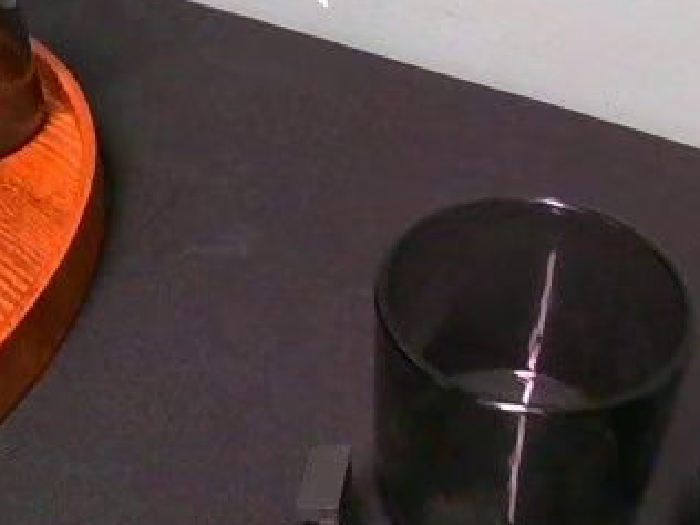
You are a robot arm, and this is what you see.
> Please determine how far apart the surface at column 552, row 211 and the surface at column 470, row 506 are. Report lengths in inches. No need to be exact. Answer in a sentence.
The surface at column 470, row 506 lies at a distance from the surface at column 552, row 211 of about 3 in.
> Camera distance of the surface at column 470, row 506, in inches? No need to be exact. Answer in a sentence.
The range from the camera to the surface at column 470, row 506 is 7 in.
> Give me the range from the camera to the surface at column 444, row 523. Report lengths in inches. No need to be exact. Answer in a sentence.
The surface at column 444, row 523 has a depth from the camera of 7 in.
